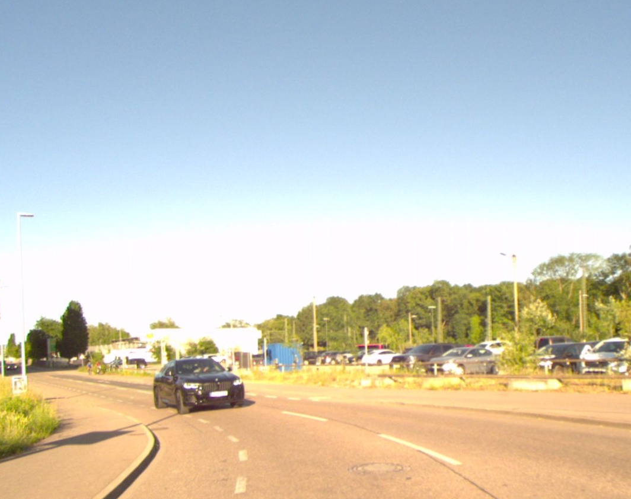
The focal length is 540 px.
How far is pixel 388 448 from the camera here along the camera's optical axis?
8656 millimetres

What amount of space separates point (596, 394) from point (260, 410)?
10.2 meters

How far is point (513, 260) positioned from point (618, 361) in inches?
1005

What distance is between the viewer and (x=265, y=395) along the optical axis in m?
23.8

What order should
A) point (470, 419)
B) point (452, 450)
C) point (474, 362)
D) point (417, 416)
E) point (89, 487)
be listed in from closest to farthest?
1. point (89, 487)
2. point (452, 450)
3. point (470, 419)
4. point (417, 416)
5. point (474, 362)

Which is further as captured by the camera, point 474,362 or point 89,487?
point 474,362

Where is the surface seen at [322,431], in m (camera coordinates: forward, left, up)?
(11.15, -0.18, -3.89)

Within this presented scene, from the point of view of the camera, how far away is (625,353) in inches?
646

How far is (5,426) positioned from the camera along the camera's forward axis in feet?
34.8

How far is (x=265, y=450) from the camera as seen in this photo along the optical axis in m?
9.30

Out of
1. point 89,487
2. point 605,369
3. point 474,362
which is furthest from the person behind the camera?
point 474,362

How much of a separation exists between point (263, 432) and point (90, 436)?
12.6ft

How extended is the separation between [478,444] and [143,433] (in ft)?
25.3

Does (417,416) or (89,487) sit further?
(417,416)

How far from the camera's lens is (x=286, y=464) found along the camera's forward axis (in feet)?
25.8

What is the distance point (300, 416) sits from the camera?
14378 millimetres

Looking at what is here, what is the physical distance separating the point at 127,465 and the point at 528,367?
15.4 m

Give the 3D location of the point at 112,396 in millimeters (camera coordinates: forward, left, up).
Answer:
(27642, 10163, -7535)

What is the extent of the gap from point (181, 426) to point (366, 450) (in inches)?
270

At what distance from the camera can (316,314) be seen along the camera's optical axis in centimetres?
6555

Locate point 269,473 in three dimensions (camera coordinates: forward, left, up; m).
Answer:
(7.38, 0.64, -3.18)

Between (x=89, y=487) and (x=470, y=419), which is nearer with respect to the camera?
(x=89, y=487)

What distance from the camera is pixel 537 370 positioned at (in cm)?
1952
